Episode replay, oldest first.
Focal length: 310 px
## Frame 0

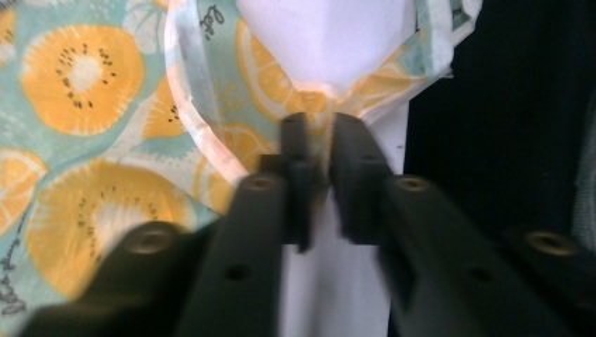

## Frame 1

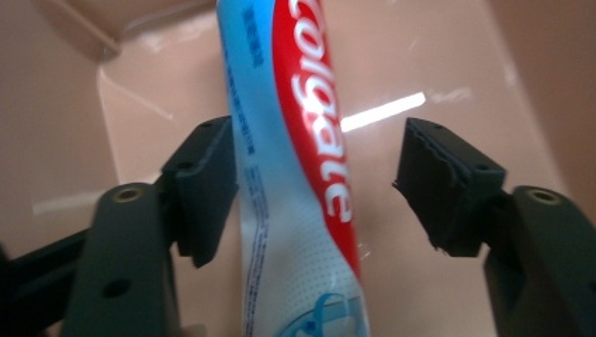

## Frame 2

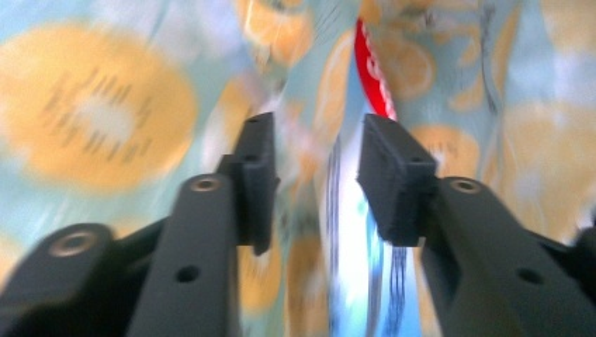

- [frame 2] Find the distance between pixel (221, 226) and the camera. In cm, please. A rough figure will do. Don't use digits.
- six centimetres
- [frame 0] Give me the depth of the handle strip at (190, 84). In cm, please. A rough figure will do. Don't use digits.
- eleven centimetres
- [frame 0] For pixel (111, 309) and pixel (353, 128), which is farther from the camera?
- pixel (353, 128)
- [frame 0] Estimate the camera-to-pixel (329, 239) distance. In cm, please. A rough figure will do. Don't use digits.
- twelve centimetres
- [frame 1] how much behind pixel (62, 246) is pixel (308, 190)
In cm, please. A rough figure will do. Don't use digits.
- three centimetres
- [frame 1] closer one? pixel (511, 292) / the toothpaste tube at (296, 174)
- pixel (511, 292)
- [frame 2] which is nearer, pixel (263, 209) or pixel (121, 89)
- pixel (263, 209)
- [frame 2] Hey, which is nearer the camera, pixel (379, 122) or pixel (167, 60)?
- pixel (379, 122)
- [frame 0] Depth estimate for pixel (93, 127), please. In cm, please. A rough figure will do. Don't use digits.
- twelve centimetres
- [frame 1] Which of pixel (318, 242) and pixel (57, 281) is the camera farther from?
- pixel (318, 242)
